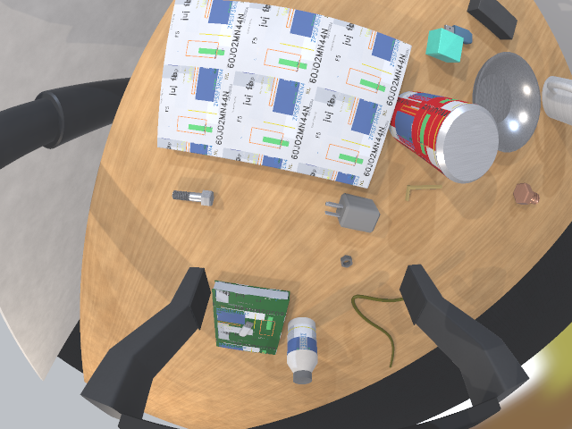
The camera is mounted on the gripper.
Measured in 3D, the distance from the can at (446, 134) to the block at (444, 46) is 13.3 cm.
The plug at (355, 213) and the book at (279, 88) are 15.7 cm apart.
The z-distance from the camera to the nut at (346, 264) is 36.6 cm.
